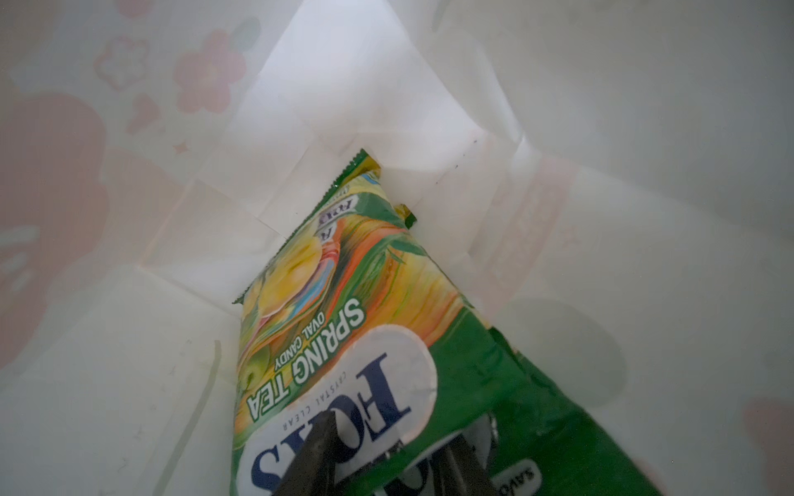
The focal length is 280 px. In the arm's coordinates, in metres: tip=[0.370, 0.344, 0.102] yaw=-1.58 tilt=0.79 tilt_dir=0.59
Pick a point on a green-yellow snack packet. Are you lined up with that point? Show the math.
Green-yellow snack packet: pixel (343, 301)
Where the gripper would land if lowered straight down: (379, 426)
Gap right in the image ≈ -0.021 m
Gap up in the image ≈ 0.041 m
Image right, in the arm's axes = (cos(yaw), sin(yaw)) = (cos(-1.58), sin(-1.58)) = (-0.009, -1.000)
Image up, in the arm's axes = (-sin(yaw), cos(yaw)) = (1.000, -0.009)
Move = gap right * image right + gap up * image up = -0.021 * (-0.009, -1.000) + 0.041 * (1.000, -0.009) = (0.041, 0.021) m
Target = tip + move = (0.370, 0.344) + (0.041, 0.021) = (0.411, 0.365) m
Length of the move = sqrt(0.041^2 + 0.021^2) = 0.046 m
Lined up (within 0.02 m)? 0.046 >= 0.02, so no
